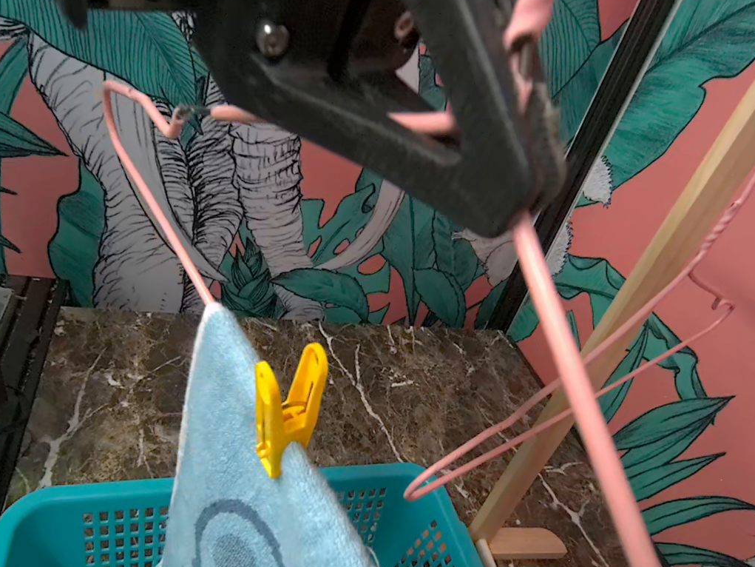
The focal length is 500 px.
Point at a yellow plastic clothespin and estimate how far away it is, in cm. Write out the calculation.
Position in the image: (283, 421)
Endpoints: (256, 411), (318, 411)
Apparent span = 318 - 256 = 62 px
Actual span ≈ 2.2 cm
Distance from the camera = focal length × actual span / apparent span = 500 × 2.2 / 62 = 17.7 cm
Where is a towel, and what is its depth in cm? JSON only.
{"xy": [263, 551], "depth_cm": 19.7}
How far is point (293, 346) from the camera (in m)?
0.720
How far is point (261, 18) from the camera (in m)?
0.105
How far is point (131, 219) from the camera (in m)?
0.660
